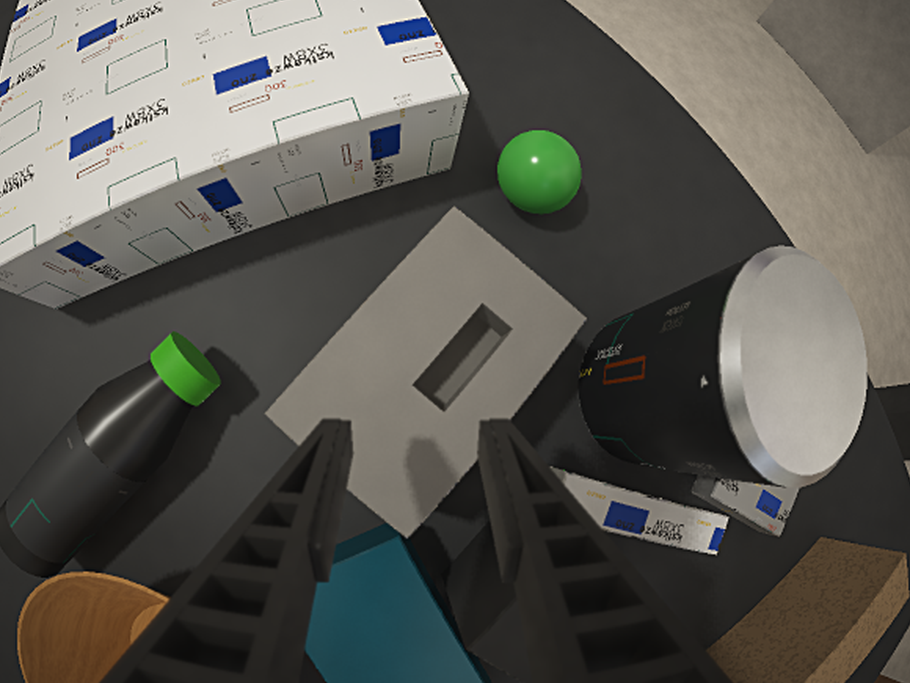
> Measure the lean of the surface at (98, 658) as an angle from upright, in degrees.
30
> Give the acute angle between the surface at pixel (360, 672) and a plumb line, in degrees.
90
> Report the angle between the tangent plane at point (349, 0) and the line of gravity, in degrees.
90
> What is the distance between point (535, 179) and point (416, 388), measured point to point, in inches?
4.0
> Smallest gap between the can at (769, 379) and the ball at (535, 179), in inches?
2.2
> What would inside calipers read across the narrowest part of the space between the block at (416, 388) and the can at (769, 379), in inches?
0.9
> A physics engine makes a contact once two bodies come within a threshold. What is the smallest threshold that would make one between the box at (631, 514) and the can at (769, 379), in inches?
0.5
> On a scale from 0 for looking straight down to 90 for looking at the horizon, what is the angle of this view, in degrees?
11
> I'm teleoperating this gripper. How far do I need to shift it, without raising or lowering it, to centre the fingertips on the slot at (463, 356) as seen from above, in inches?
1.1
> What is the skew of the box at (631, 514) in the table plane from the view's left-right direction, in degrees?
20
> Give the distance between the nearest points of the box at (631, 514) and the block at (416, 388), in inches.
1.3
